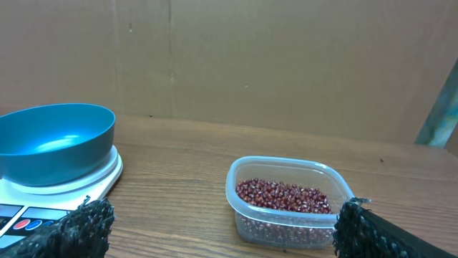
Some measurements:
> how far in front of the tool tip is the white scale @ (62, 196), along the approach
6.8 inches.
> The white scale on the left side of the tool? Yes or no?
Yes.
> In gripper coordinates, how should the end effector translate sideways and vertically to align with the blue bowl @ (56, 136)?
Left by 11.7 inches, then down by 4.2 inches.
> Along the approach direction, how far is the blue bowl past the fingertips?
11.1 inches.
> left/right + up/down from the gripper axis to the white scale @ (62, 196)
Left by 8.8 inches, then down by 5.7 inches.
